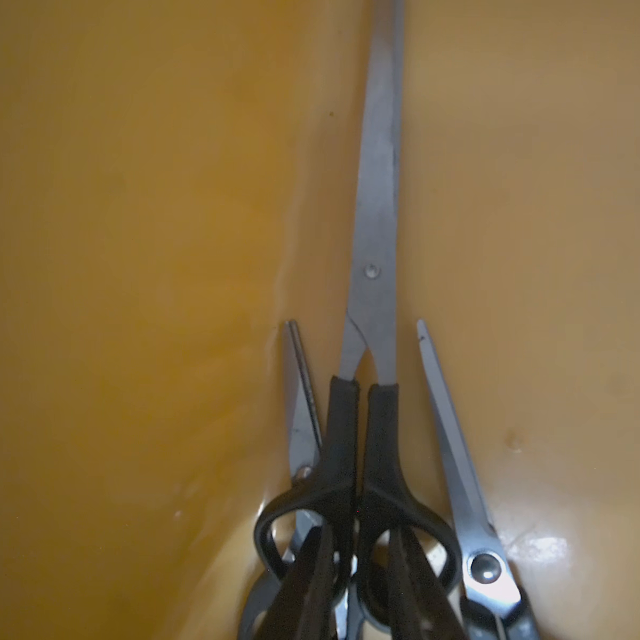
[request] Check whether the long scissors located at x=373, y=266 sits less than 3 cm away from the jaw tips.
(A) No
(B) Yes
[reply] A
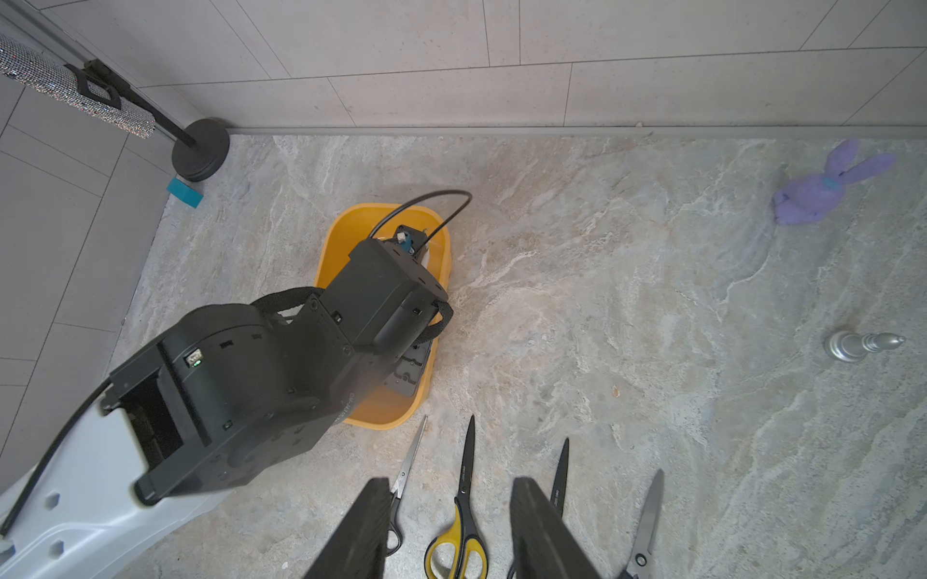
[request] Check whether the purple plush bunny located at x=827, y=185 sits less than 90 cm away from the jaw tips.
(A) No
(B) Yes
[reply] B
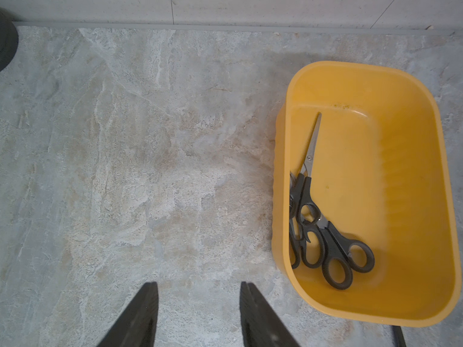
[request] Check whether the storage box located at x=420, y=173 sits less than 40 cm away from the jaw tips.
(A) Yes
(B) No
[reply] A
